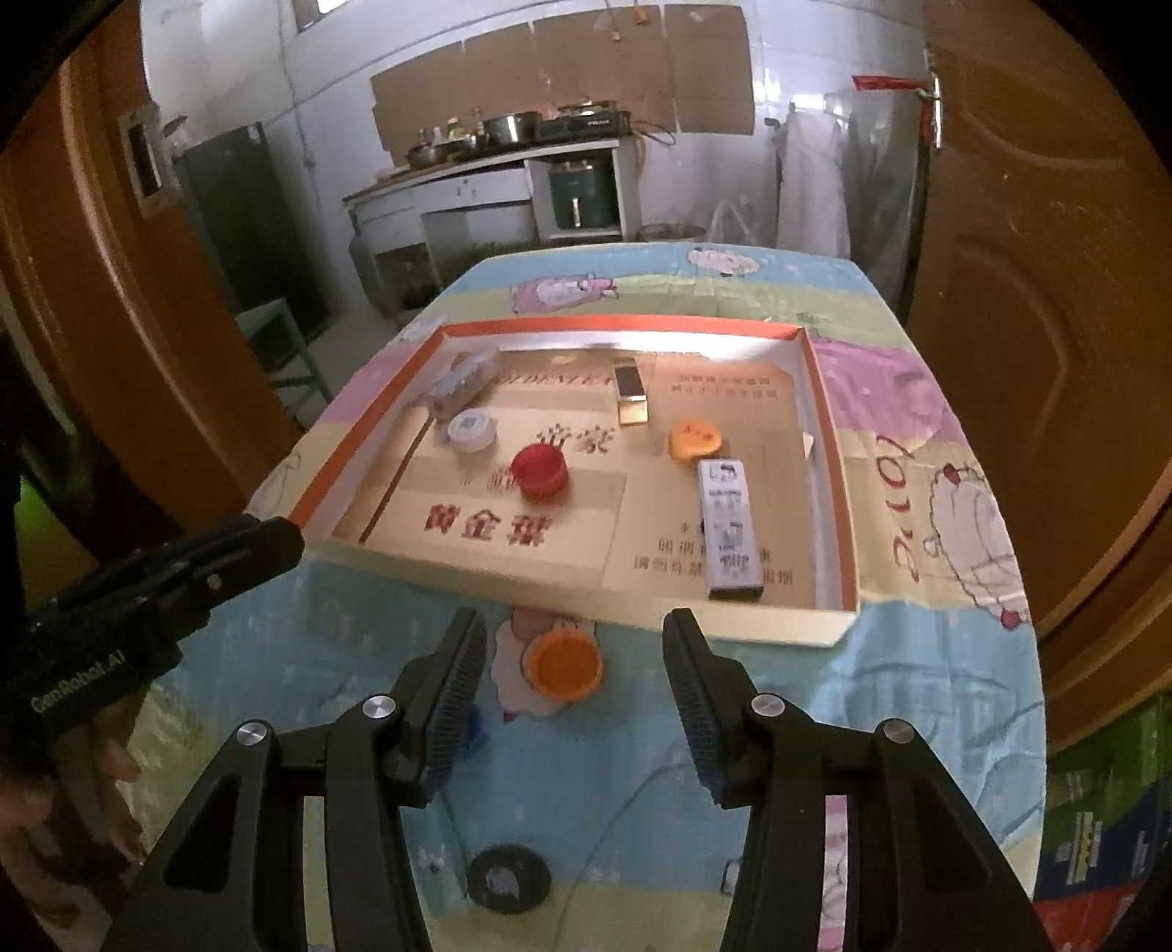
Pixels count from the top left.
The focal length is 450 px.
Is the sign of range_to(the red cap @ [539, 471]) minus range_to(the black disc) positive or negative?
positive

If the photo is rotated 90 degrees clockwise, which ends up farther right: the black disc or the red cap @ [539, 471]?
the red cap

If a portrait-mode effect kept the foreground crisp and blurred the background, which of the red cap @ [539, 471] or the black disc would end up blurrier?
the red cap

